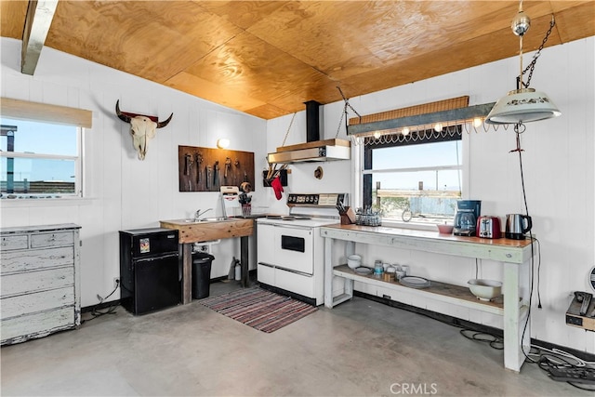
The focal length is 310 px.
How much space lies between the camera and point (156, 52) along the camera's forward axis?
340cm

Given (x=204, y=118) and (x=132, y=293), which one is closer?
(x=132, y=293)

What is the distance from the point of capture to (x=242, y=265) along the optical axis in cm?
454

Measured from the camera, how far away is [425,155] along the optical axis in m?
3.67

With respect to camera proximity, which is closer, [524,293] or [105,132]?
[524,293]

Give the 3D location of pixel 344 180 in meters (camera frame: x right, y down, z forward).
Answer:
(0.65, -0.24, 4.36)

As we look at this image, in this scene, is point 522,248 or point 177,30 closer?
point 522,248

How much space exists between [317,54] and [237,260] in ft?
10.4

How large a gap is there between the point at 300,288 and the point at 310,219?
997mm

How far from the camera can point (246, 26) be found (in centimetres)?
282

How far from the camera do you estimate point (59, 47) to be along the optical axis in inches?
131

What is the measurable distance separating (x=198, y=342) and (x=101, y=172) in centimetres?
231

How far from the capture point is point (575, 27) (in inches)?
96.7

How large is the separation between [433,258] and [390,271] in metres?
0.48

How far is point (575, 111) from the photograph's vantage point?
2615 millimetres

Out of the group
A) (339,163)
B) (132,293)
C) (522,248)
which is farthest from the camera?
(339,163)

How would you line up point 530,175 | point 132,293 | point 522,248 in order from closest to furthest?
1. point 522,248
2. point 530,175
3. point 132,293

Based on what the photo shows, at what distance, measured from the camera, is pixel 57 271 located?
3027 millimetres

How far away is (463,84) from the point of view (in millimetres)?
3240

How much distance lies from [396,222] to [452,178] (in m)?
0.81

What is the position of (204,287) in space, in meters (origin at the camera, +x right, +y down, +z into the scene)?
(-1.20, 1.16, 4.07)

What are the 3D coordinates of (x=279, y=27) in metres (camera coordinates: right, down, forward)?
(-0.16, -1.52, 2.80)

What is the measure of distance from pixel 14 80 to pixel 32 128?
0.48m
